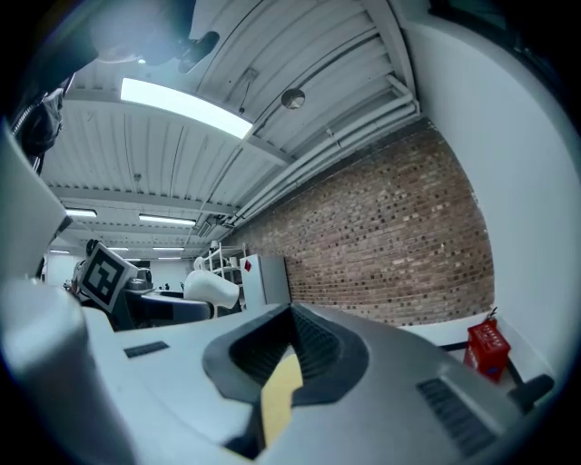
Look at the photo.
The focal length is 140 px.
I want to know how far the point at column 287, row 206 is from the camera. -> Depth: 2.28 m.
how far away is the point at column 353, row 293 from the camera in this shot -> It's about 1.47 m away.
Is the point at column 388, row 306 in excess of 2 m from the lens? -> nope
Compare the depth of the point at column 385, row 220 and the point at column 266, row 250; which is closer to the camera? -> Should be the point at column 385, row 220.
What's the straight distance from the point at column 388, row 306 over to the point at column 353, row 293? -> Looks like 0.43 m.
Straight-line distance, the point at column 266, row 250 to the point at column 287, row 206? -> approx 0.92 m
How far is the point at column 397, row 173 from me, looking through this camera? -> That's 1.21 m.
